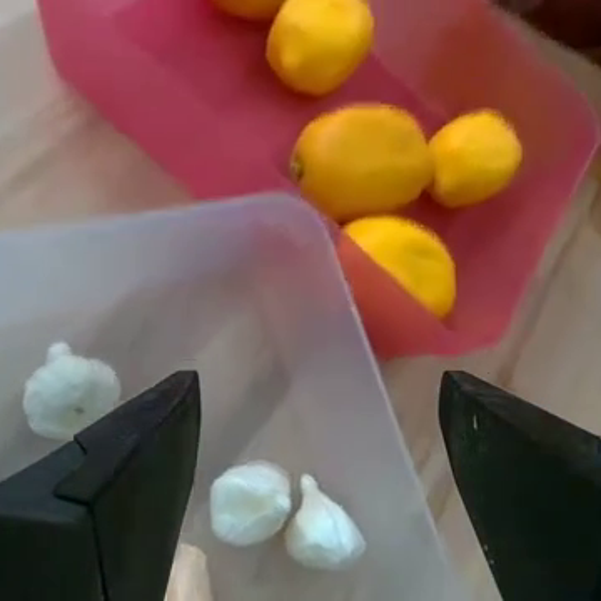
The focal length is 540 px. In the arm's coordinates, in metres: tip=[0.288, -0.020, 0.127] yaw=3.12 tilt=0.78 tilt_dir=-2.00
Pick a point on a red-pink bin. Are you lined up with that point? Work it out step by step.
Red-pink bin: pixel (201, 114)
Spot straight below the gripper: (186, 455)
Error right in the picture ≈ -0.015 m, ignoring height (the point only appears right of the landing spot because of the viewpoint)
Error up in the picture ≈ 0.123 m
Picture right, in the arm's axes = (cos(yaw), sin(yaw)) = (cos(3.12), sin(3.12)) = (-1.000, 0.022)
Picture up, in the arm's axes = (-sin(yaw), cos(yaw)) = (-0.022, -1.000)
Move = error right * picture right + error up * picture up = -0.015 * (-1.000, 0.022) + 0.123 * (-0.022, -1.000) = (0.012, -0.123) m
New position = tip + move = (0.288, -0.020) + (0.012, -0.123) = (0.300, -0.143) m
Distance to move = sqrt(0.012^2 + (-0.123)^2) = 0.124 m
Lined up (within 0.02 m)? 0.124 >= 0.02, so no
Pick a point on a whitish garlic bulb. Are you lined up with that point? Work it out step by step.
Whitish garlic bulb: pixel (324, 536)
Spot straight below the gripper: (186, 455)
Error right in the picture ≈ 0.052 m
Error up in the picture ≈ -0.032 m
Picture right, in the arm's axes = (cos(yaw), sin(yaw)) = (cos(3.12), sin(3.12)) = (-1.000, 0.022)
Picture up, in the arm's axes = (-sin(yaw), cos(yaw)) = (-0.022, -1.000)
Move = error right * picture right + error up * picture up = 0.052 * (-1.000, 0.022) + (-0.032) * (-0.022, -1.000) = (-0.051, 0.033) m
New position = tip + move = (0.288, -0.020) + (-0.051, 0.033) = (0.237, 0.013) m
Distance to move = sqrt((-0.051)^2 + 0.033^2) = 0.061 m
Lined up (within 0.02 m)? 0.061 >= 0.02, so no
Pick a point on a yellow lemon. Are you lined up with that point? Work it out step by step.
Yellow lemon: pixel (476, 147)
Spot straight below the gripper: (186, 455)
Error right in the picture ≈ 0.138 m
Error up in the picture ≈ 0.158 m
Picture right, in the arm's axes = (cos(yaw), sin(yaw)) = (cos(3.12), sin(3.12)) = (-1.000, 0.022)
Picture up, in the arm's axes = (-sin(yaw), cos(yaw)) = (-0.022, -1.000)
Move = error right * picture right + error up * picture up = 0.138 * (-1.000, 0.022) + 0.158 * (-0.022, -1.000) = (-0.141, -0.155) m
New position = tip + move = (0.288, -0.020) + (-0.141, -0.155) = (0.147, -0.175) m
Distance to move = sqrt((-0.141)^2 + (-0.155)^2) = 0.210 m
Lined up (within 0.02 m)? 0.210 >= 0.02, so no
